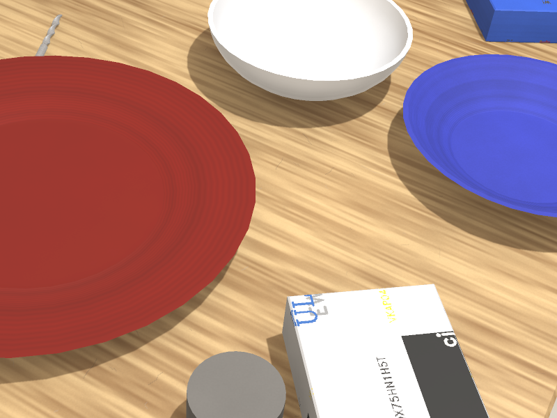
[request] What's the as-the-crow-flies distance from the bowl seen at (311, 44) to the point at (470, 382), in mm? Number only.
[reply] 287
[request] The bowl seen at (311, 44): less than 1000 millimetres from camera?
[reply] Yep.
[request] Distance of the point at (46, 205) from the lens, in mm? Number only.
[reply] 431
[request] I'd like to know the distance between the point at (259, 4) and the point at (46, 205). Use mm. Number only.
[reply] 215
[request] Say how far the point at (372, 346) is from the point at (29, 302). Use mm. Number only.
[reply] 154
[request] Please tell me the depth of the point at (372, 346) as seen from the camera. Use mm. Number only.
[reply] 354
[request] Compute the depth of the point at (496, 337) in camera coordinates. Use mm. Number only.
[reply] 398
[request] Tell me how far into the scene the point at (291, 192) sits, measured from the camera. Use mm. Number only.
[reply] 460
